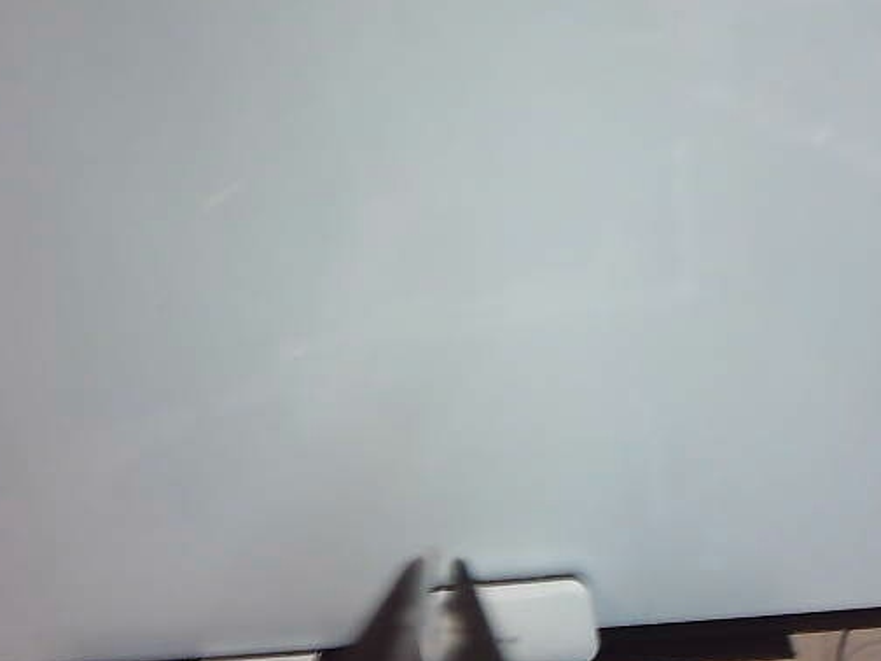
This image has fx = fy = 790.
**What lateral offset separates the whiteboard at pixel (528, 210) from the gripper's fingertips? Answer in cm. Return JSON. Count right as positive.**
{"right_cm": 1.1}

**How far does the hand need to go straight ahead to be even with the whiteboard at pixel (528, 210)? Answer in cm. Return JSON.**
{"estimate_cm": 40.3}

